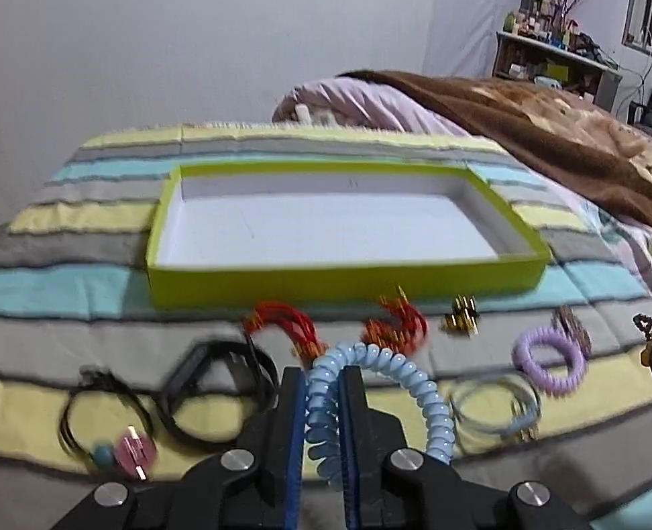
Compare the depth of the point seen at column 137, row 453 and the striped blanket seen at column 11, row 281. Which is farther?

Of the point seen at column 137, row 453 and the striped blanket seen at column 11, row 281, the one with the larger depth is the striped blanket.

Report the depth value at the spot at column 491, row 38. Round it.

The depth at the spot at column 491, row 38 is 2.03m.

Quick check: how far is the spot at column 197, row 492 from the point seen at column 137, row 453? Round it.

The Euclidean distance from the spot at column 197, row 492 to the point seen at column 137, row 453 measures 0.12m.

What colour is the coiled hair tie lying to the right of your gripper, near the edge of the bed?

The coiled hair tie on the right is purple.

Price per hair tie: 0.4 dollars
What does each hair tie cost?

0.4 dollars

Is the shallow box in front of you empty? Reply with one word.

Yes

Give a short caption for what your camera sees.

Gripper holding a coiled hair tie

